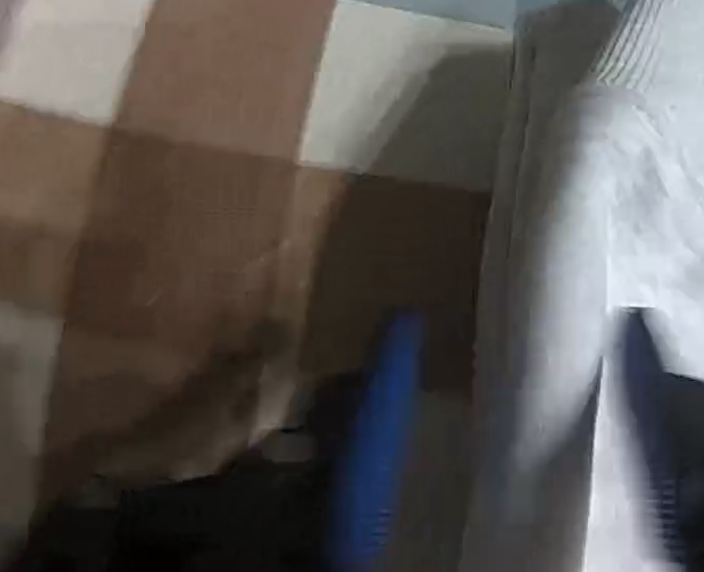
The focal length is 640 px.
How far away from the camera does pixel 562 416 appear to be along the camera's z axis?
0.358ft

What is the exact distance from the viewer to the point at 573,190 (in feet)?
0.411

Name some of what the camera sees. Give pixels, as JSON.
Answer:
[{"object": "checked blanket", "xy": [221, 40]}]

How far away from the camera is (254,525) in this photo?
73 mm

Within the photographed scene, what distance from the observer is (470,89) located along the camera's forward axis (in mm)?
251

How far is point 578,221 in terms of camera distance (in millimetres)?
123

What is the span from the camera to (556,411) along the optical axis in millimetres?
110

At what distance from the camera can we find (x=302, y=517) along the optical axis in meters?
0.077
